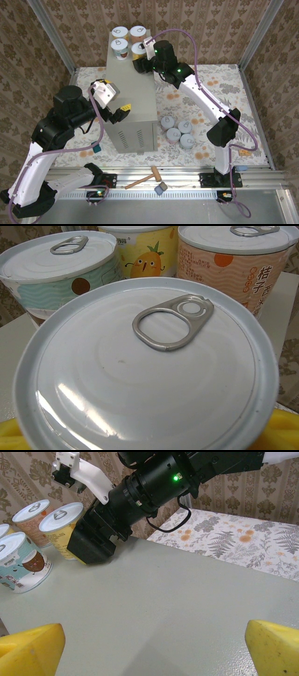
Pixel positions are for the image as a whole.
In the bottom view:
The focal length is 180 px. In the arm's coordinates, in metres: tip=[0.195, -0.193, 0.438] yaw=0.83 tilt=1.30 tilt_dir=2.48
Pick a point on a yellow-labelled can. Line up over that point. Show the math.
Yellow-labelled can: pixel (58, 522)
Where the gripper would land: (181, 674)
Gap right in the picture ≈ -0.146 m
Gap up in the picture ≈ 0.197 m
Picture right, in the arm's axes = (cos(yaw), sin(yaw)) = (cos(0.83), sin(0.83)) = (0.675, 0.738)
Picture up, in the arm's axes = (-sin(yaw), cos(yaw)) = (-0.738, 0.675)
Move = gap right × picture right + gap up × picture up = -0.146 × (0.675, 0.738) + 0.197 × (-0.738, 0.675) = (-0.244, 0.025) m
Target = tip + move = (0.195, -0.193) + (-0.244, 0.025) = (-0.049, -0.168) m
Distance to move = √((-0.244)² + 0.025²) = 0.245 m
Lined up before moving (within 0.02 m)? 0.245 ≥ 0.02, so no
